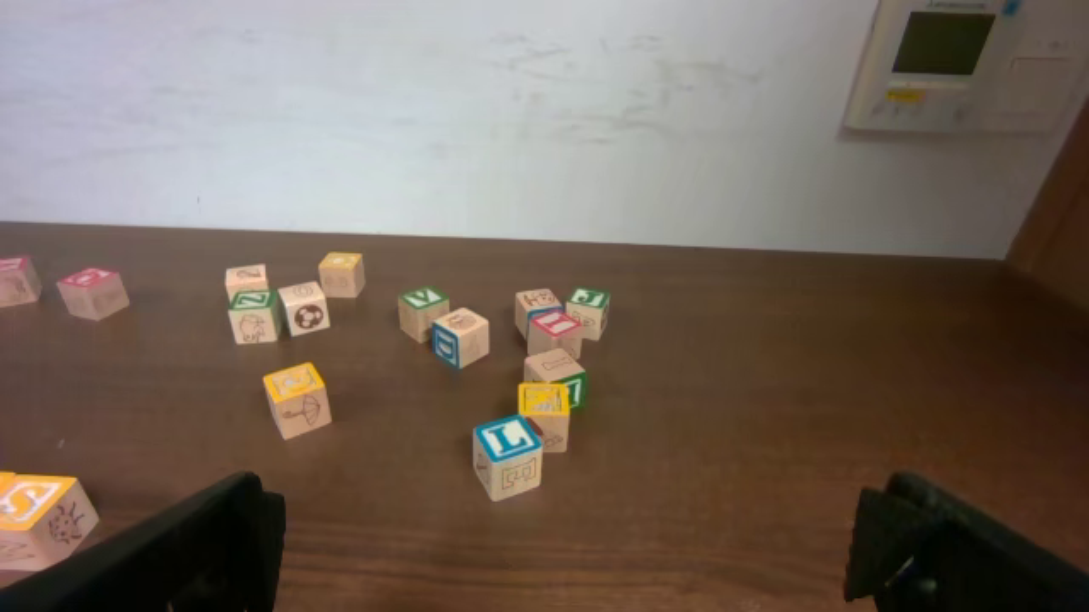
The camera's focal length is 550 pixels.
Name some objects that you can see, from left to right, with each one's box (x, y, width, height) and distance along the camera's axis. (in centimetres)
1. wooden alphabet block: [0, 473, 99, 98]; 25.0 cm
2. wooden alphabet block: [58, 269, 71, 52]; 43.9 cm
3. wooden alphabet block: [225, 264, 44, 35]; 45.4 cm
4. wooden alphabet block: [228, 291, 54, 52]; 41.6 cm
5. wooden alphabet block: [264, 362, 68, 77]; 33.2 cm
6. wooden alphabet block: [279, 282, 51, 55]; 42.8 cm
7. wooden alphabet block: [318, 252, 48, 46]; 48.4 cm
8. wooden alphabet block: [398, 287, 51, 56]; 42.6 cm
9. wooden alphabet block: [432, 308, 58, 61]; 39.5 cm
10. wooden alphabet block: [473, 415, 70, 87]; 29.4 cm
11. wooden alphabet block: [514, 289, 49, 49]; 43.7 cm
12. wooden alphabet block: [519, 382, 51, 70]; 33.0 cm
13. wooden alphabet block: [524, 348, 65, 62]; 36.8 cm
14. wooden alphabet block: [527, 313, 55, 46]; 40.3 cm
15. wooden alphabet block: [567, 287, 44, 53]; 43.5 cm
16. white wall control panel: [844, 0, 245, 133]; 52.7 cm

